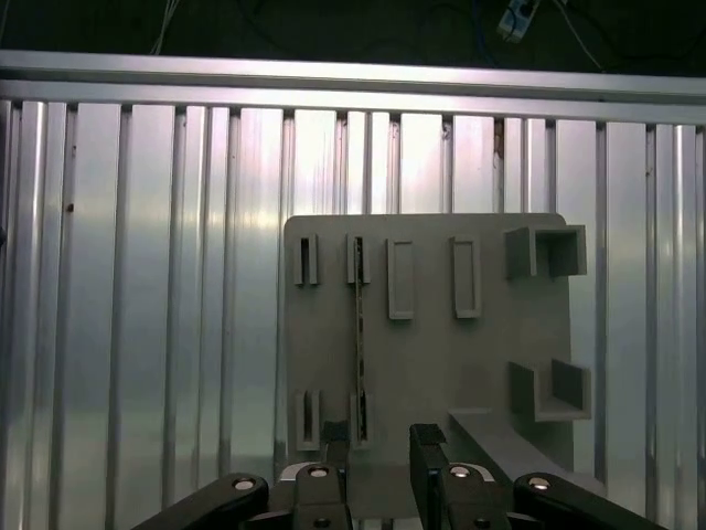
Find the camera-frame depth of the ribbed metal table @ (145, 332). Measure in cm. 31.4 cm.
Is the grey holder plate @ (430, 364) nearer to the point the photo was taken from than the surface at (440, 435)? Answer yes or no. No.
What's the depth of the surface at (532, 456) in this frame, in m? 0.227 m.
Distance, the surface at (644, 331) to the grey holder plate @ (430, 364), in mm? 167 mm.
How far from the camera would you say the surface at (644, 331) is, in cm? 32.7 cm.
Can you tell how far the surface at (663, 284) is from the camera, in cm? 33.0 cm.
